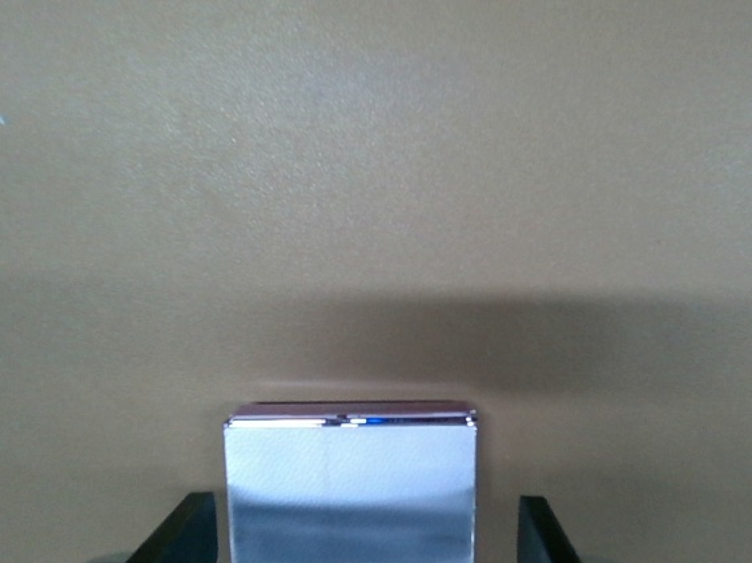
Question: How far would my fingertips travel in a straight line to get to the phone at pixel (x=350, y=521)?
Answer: 13 mm.

